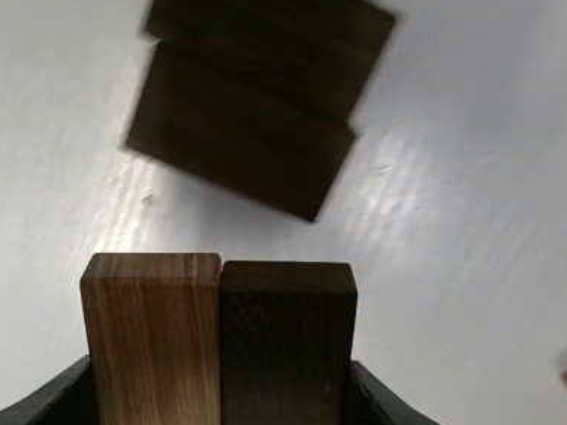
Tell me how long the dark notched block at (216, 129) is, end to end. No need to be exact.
About 55 millimeters
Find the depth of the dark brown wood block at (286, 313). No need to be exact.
About 127 millimeters
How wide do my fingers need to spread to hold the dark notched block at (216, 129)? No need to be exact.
About 26 millimeters
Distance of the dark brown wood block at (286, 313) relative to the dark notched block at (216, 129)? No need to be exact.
About 56 millimeters
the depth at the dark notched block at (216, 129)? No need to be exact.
About 153 millimeters
